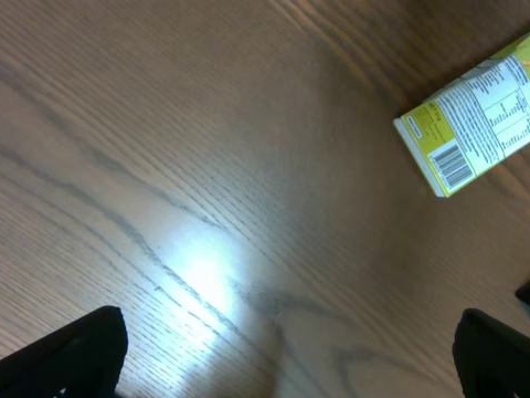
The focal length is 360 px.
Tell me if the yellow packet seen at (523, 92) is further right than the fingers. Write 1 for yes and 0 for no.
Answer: 1
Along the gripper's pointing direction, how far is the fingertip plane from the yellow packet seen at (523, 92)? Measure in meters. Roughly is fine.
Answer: 0.23 m
